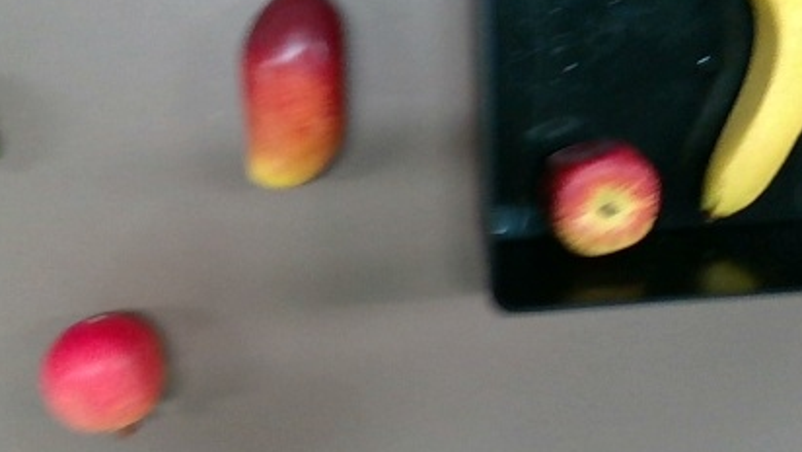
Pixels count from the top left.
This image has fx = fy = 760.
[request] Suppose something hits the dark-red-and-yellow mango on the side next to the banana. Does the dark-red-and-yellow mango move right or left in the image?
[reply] Left
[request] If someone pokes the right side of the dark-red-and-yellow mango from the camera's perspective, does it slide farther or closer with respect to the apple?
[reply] Farther
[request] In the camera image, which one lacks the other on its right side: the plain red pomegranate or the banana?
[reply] The banana
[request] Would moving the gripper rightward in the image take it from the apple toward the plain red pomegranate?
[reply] No
